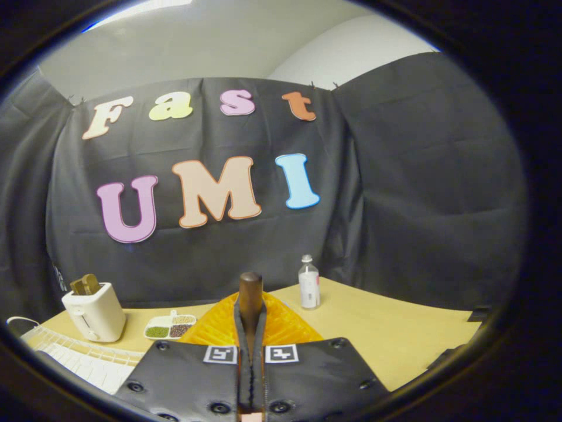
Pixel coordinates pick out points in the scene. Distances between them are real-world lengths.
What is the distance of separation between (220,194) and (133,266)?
0.550 m

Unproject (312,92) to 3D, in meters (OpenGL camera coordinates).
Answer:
(0.277, 1.006, -1.151)

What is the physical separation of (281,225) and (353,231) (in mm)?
439

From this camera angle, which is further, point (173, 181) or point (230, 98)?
point (230, 98)

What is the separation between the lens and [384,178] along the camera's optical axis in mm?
969

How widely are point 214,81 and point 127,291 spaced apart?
4.622 ft

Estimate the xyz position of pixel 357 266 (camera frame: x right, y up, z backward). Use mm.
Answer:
(458, -364, -1018)

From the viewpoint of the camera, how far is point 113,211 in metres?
0.593

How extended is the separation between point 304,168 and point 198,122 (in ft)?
2.016

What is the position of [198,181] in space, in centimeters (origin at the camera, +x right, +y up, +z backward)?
(-36.0, 15.2, -78.5)

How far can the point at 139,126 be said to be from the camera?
25.83 inches

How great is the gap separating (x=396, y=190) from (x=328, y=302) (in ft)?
2.461

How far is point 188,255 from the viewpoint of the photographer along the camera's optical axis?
727 millimetres

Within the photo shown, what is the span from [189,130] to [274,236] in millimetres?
726

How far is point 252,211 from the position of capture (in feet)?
2.858

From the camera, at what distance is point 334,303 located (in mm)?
548

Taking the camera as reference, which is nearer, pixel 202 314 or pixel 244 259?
pixel 202 314

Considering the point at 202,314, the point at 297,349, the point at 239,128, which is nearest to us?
the point at 297,349

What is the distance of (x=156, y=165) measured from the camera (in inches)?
27.49

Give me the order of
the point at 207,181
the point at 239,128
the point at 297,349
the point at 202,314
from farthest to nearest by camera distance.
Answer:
1. the point at 239,128
2. the point at 207,181
3. the point at 202,314
4. the point at 297,349

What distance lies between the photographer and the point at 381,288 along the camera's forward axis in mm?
954

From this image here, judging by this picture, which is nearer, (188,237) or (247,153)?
(188,237)

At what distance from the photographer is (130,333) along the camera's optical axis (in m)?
0.314
